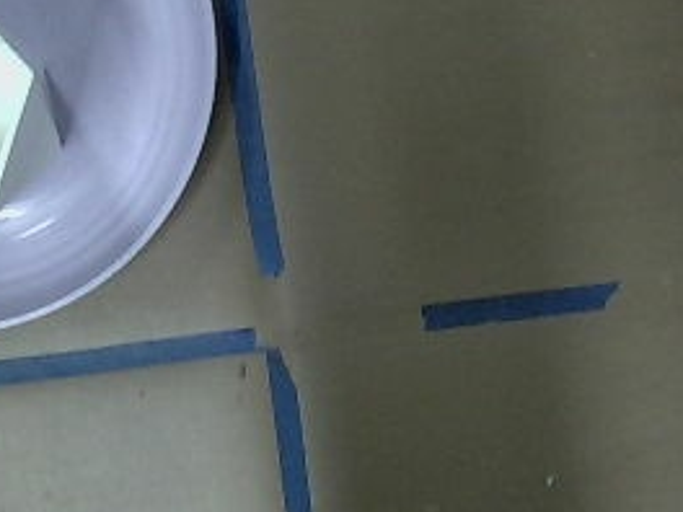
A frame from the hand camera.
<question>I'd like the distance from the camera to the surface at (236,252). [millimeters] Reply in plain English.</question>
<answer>I'd estimate 453 millimeters.</answer>
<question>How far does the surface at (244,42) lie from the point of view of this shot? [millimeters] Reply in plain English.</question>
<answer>Roughly 446 millimeters from the viewpoint.</answer>
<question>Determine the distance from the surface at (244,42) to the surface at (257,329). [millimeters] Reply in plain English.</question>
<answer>Approximately 108 millimeters.</answer>
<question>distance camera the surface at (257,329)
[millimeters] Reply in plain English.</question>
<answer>It's about 455 millimeters away.</answer>
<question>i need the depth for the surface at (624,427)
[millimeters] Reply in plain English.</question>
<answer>The surface at (624,427) sits about 464 millimeters away.</answer>
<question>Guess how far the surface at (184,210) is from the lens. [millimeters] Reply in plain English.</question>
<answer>That's 450 millimeters.</answer>
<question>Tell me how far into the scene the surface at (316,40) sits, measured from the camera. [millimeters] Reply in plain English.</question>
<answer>Estimated at 448 millimeters.</answer>
